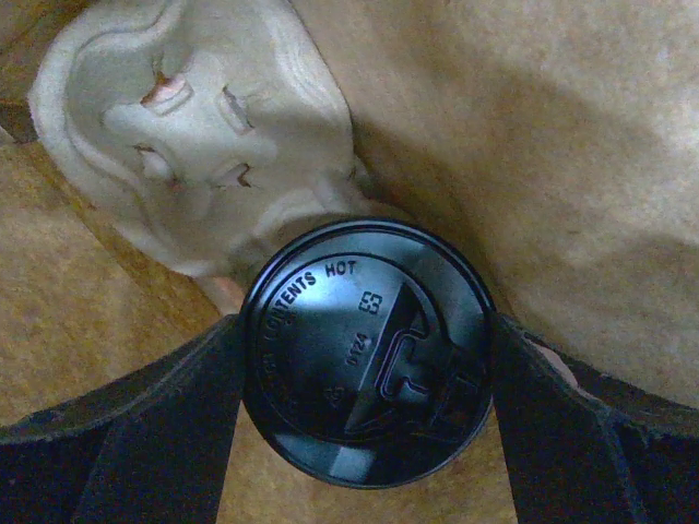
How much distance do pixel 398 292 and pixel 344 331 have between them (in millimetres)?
19

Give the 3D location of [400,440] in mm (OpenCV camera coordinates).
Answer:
(14, 49, 128)

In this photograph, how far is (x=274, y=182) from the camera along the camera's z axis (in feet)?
0.523

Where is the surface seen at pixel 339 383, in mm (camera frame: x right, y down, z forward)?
(-3, 33, 130)

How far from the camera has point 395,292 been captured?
13.4 centimetres

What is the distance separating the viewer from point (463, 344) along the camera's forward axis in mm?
131

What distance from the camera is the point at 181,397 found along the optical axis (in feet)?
0.272

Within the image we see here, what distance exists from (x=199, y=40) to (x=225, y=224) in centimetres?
5.7

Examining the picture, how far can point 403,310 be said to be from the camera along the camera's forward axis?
0.437 feet

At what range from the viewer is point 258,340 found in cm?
13.2

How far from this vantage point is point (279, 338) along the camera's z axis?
133 millimetres

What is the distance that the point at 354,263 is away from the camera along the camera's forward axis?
135 millimetres

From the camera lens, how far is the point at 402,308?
13.3 centimetres

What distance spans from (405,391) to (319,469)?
31 millimetres

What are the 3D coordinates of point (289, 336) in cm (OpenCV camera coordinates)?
(-1.6, 2.1, 13.3)
